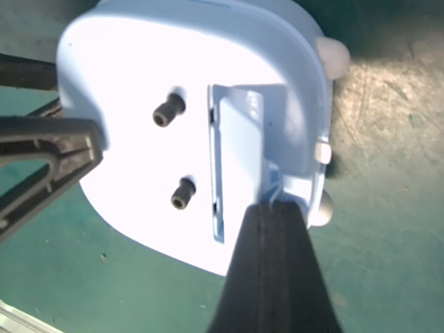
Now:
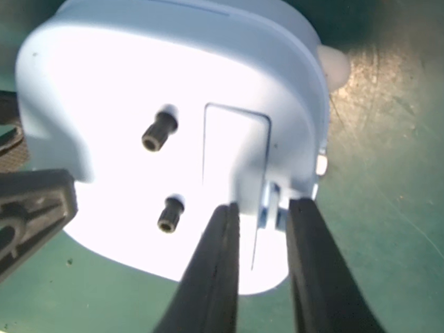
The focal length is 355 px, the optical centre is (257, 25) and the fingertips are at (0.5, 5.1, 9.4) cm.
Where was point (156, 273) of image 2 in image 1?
[175, 256]
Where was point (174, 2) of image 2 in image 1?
out of view
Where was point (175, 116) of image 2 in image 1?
[183, 97]
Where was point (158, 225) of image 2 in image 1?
[171, 201]
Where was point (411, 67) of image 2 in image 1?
[399, 49]
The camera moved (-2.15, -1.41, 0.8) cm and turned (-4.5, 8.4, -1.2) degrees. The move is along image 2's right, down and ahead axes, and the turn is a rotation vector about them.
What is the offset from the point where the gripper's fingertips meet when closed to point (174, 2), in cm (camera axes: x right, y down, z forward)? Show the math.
In image 1: out of view, so can't triangulate
Depth by eye ~ 10.0 cm
Right of the camera = (x - centre x) * depth / focal length = (174 - 257) * 10.0 / 355 = -2.3 cm
Down from the camera = (y - centre y) * depth / focal length = (2 - 25) * 10.0 / 355 = -0.6 cm
Offset = (right, down, depth) - fingertips = (-2.3, -0.6, 10.0) - (0.5, 5.1, 9.4) = (-2.8, -5.7, 0.6) cm
Between the fingers? no
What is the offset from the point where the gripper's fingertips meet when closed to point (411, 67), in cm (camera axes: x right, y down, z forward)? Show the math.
In image 1: (399, 49)
Lens distortion: small
With the camera's turn undone = (399, 49) rotated by (4.5, -8.4, 1.2) degrees = (341, 23)
Disparity in x = 341 - 411 = -70 px
Pixels from centre = 341 - 257 = 84 px
Depth = (focal length * move right - pixels from centre * move ahead) / disparity = (355 * (-2.15) - 84 * 0.8) / (-70) = (-763.25 - 67.2) / (-70) = -830.45 / (-70) = 11.9 cm
Right of the camera = (x - centre x) * depth / focal length = (411 - 257) * 11.9 / 355 = 5.2 cm
Down from the camera = (y - centre y) * depth / focal length = (67 - 25) * 11.9 / 355 = 1.4 cm
Offset = (right, down, depth) - fingertips = (5.2, 1.4, 11.9) - (0.5, 5.1, 9.4) = (4.7, -3.7, 2.5) cm
Between the fingers? no
